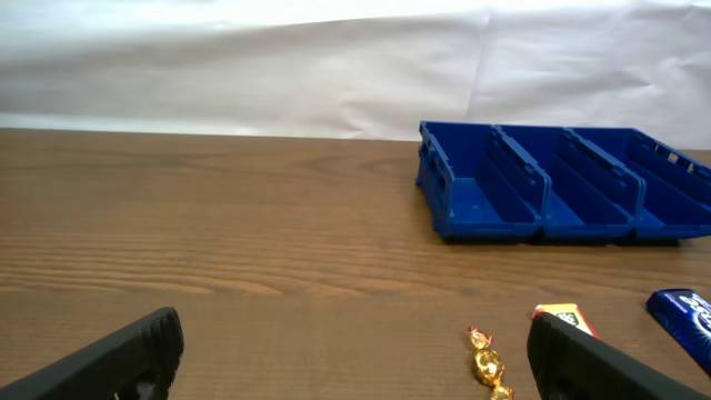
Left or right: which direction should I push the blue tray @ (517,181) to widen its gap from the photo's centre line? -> Right
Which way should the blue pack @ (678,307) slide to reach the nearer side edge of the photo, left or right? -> Right
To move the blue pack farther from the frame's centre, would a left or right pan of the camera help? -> Left
